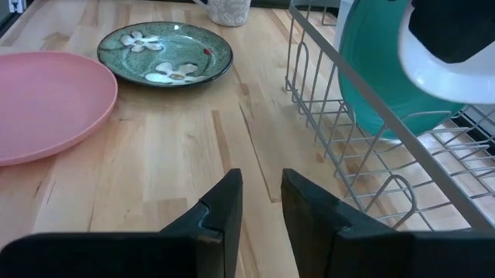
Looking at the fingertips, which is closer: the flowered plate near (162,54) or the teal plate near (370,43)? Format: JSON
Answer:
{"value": "teal plate"}
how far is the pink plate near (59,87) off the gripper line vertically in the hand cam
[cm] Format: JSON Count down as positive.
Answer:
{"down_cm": -0.1}
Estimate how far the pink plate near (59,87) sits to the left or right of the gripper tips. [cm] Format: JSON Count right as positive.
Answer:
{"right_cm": -26.6}
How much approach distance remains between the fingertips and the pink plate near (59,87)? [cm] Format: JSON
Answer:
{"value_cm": 24.6}
